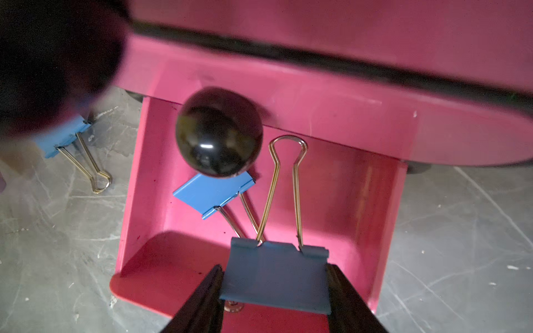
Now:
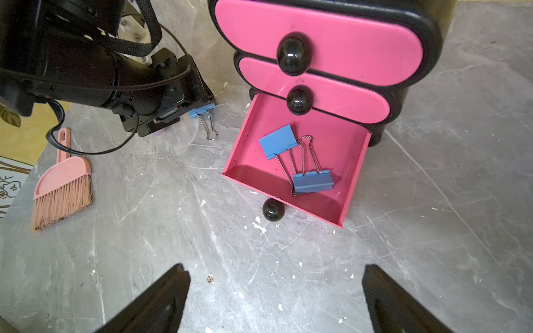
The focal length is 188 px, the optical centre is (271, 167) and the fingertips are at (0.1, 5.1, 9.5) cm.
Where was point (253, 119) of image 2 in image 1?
[159, 144]
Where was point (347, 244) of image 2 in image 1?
out of view
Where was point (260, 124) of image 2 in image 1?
[174, 155]
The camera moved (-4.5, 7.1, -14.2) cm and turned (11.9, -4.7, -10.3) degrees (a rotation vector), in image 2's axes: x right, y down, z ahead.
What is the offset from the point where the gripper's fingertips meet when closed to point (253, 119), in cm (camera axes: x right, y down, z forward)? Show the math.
In image 1: (159, 144)
Lens distortion: small
With the camera's turn undone = (159, 144) rotated by (-11.9, 4.7, 10.3) degrees = (182, 166)
Shift in x = 182 - 253 = -71 px
Pixels from centre = 182 - 271 = -89 px
Depth = (focal length · move right - pixels from centre · move ahead) / shift = (188 · (-4.5) - (-89) · (-14.2)) / (-71) = (-846 - 1263.8) / (-71) = -2109.8 / (-71) = 29.7 cm
Right of the camera ≈ -2.9 cm
Down from the camera ≈ -7.1 cm
From the fingertips = (right, down, depth) - fingertips = (-2.9, -7.1, 29.7) - (0.1, 5.1, 9.5) = (-3.0, -12.2, 20.2) cm
If I closed now, would that point be between the fingertips? no
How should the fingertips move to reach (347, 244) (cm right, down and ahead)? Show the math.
In image 1: out of view, so can't triangulate
Depth by eye ≈ 24.8 cm
Right of the camera ≈ 10.0 cm
Down from the camera ≈ 9.5 cm
From the fingertips = (right, down, depth) - fingertips = (10.0, 9.5, 24.8) - (0.1, 5.1, 9.5) = (9.9, 4.4, 15.3) cm
If I closed now, would that point be between the fingertips? no
